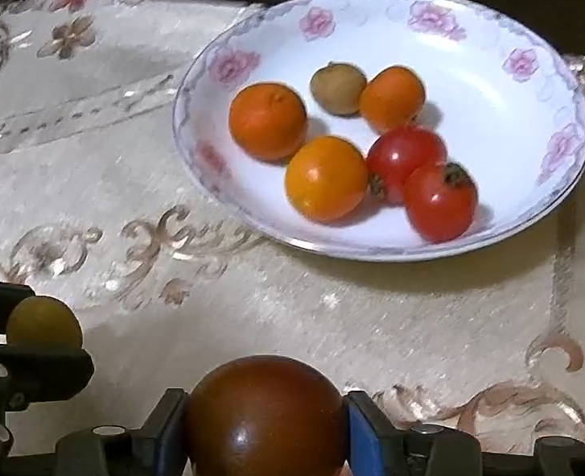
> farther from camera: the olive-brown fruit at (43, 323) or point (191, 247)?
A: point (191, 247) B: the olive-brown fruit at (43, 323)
A
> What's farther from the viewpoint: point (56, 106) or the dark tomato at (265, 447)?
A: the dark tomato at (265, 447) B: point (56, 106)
B
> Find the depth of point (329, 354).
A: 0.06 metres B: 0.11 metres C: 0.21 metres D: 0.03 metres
C
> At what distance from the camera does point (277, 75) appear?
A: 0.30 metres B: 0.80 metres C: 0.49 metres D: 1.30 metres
A
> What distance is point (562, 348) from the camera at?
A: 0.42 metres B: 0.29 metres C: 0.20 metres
C
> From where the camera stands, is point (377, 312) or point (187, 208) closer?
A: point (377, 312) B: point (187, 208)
A
